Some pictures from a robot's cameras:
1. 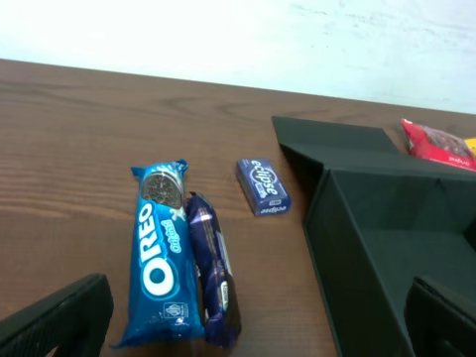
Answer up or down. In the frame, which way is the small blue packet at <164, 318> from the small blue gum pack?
Down.
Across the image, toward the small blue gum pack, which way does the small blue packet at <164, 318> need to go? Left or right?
Right.
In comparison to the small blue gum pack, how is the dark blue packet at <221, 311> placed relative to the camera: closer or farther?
Closer.
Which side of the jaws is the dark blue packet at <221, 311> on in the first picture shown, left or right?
Left.
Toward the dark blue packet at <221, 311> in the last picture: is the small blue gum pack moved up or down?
Down.
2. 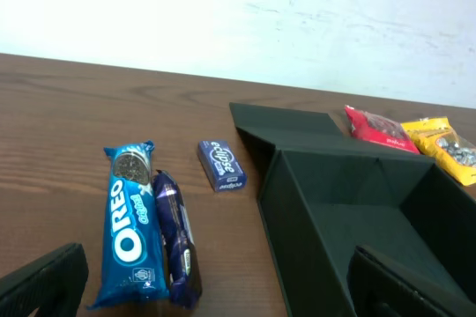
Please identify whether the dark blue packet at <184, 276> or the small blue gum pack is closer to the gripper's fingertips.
The dark blue packet.
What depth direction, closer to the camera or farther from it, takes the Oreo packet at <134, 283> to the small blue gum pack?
Farther.
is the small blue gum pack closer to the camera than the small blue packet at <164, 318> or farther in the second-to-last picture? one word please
Farther.
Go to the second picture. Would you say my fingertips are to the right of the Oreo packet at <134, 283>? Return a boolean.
True
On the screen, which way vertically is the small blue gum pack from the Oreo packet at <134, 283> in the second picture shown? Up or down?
Up.
